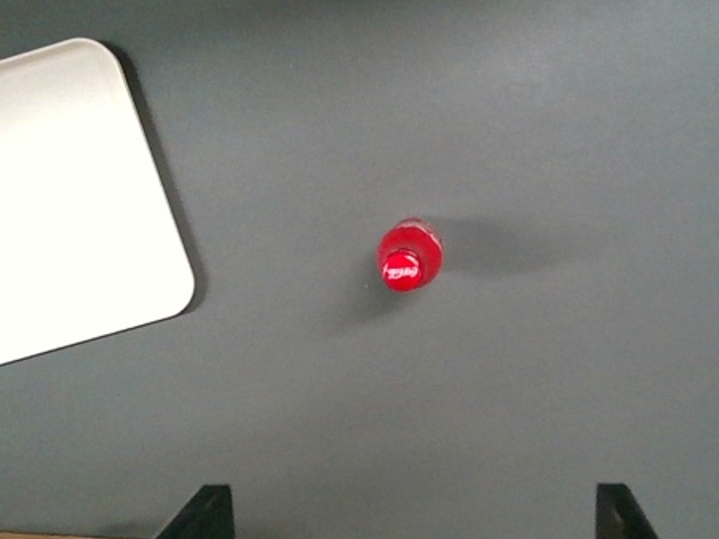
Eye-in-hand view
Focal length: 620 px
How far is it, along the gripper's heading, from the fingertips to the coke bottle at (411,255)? Approximately 294 millimeters.
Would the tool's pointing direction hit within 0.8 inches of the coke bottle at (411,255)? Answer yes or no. no
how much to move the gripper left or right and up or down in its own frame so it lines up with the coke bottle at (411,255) Left by 17 millimeters and up by 37 millimeters.
